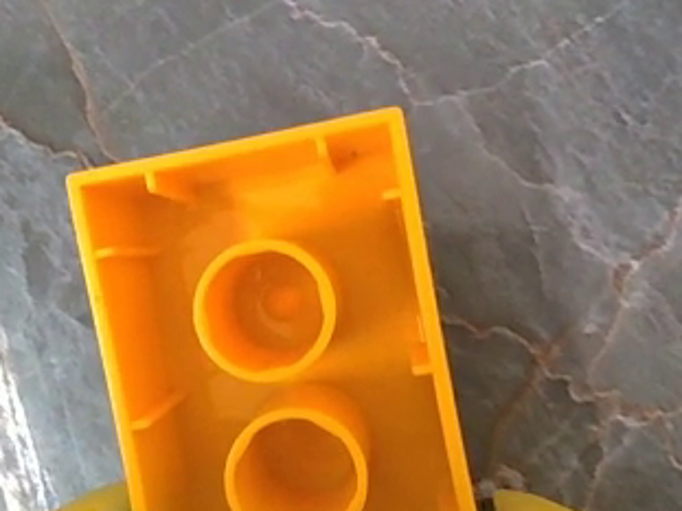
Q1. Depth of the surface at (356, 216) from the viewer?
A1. Roughly 9.1cm.

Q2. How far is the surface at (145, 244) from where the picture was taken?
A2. Roughly 9.1cm.

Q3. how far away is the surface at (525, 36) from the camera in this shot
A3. Roughly 10.3cm.

